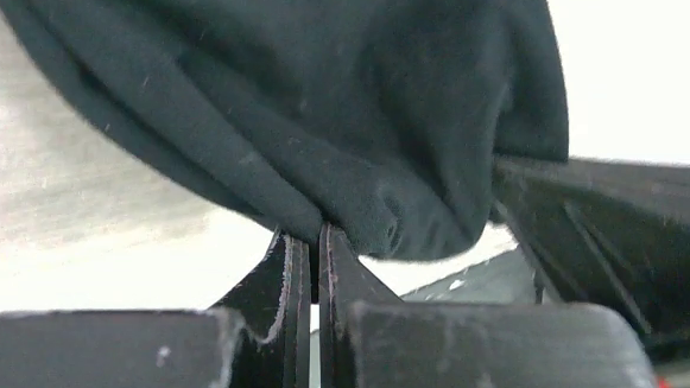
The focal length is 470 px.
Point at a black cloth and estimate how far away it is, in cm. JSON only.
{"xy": [317, 57], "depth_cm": 19.9}
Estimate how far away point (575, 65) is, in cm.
33.7
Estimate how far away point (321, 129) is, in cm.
18.9
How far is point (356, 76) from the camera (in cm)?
20.3
